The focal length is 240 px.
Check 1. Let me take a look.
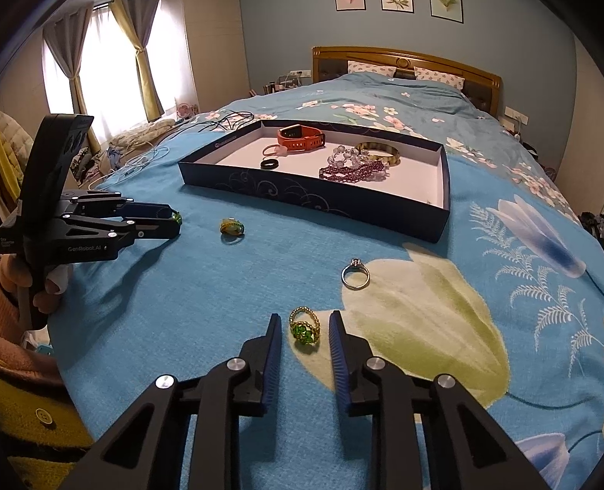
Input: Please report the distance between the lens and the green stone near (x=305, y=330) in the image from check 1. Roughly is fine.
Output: 0.12 m.
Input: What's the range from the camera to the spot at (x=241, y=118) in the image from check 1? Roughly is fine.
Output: 0.94 m.
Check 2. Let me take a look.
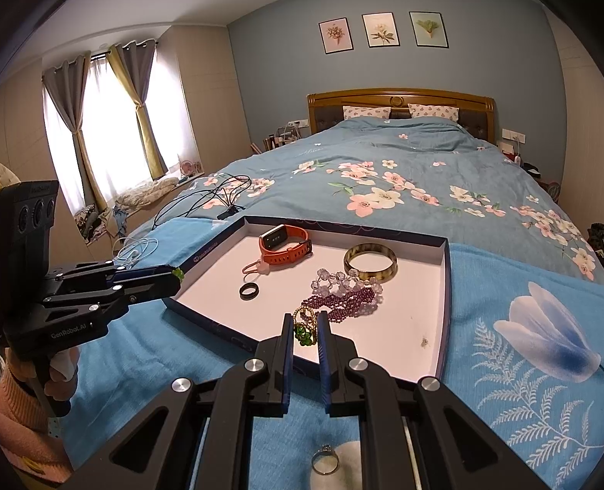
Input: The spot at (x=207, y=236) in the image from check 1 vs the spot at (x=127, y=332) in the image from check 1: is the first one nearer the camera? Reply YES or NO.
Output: NO.
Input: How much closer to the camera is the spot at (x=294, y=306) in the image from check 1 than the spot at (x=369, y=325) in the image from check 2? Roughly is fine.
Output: 0.06 m.
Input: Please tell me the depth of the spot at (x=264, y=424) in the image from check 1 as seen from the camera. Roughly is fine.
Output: 0.09 m.
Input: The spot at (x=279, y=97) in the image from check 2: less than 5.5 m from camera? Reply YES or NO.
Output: YES.
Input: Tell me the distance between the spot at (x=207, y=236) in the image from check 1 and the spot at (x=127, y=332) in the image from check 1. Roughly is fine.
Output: 0.10 m.
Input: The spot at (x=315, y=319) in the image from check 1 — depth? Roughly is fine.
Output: 0.13 m.
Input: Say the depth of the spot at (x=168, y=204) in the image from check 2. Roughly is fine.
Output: 0.98 m.
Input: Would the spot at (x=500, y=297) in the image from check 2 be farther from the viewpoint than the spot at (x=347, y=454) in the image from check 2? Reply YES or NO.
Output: YES.
